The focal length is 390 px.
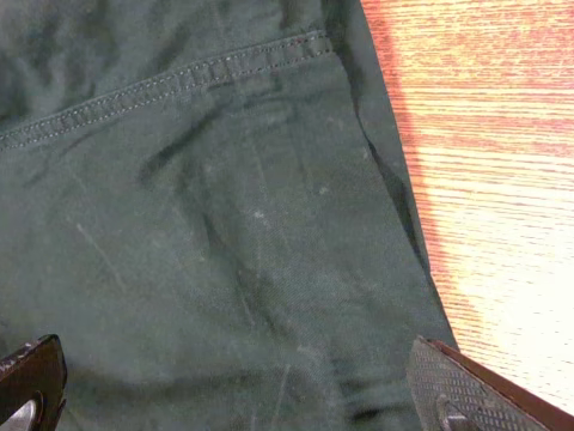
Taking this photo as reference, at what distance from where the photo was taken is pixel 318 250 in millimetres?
173

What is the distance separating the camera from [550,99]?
0.519ft

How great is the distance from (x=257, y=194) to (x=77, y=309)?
0.117m

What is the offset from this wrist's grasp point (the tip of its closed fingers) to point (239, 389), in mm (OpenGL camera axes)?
(-11, -46, -83)

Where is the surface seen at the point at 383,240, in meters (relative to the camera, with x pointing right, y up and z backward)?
(0.039, -0.010, -0.167)

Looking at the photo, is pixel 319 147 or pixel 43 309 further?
pixel 43 309

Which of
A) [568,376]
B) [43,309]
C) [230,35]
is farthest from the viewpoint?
[43,309]

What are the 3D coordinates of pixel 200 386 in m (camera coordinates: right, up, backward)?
(-0.041, -0.081, -0.181)

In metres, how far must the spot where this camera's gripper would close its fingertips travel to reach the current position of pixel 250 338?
0.085

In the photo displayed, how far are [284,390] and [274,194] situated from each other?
0.088m

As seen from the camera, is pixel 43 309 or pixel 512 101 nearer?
pixel 512 101

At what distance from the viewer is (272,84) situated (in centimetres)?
17.7

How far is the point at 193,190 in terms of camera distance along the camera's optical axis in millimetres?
186

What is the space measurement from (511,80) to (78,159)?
0.205m

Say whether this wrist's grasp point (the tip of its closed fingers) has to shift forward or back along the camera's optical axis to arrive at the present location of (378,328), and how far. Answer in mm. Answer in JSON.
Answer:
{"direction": "forward", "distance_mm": 71}

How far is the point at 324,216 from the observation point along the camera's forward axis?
17.3 cm

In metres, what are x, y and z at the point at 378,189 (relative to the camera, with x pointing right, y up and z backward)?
(0.038, 0.011, -0.169)

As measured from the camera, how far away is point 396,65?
6.69 inches

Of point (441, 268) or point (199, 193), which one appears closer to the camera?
point (441, 268)

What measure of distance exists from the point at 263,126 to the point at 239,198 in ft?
0.115

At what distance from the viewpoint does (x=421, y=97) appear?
0.167m

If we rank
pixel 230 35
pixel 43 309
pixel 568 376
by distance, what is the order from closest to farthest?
pixel 568 376 → pixel 230 35 → pixel 43 309

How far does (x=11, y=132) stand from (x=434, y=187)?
0.227 metres

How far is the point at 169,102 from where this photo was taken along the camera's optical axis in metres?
0.187

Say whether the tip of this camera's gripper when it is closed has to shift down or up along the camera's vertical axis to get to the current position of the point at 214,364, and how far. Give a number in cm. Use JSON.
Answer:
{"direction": "down", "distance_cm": 3.5}

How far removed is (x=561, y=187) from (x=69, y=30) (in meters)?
0.240

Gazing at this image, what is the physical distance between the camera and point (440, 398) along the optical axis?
8.5 centimetres
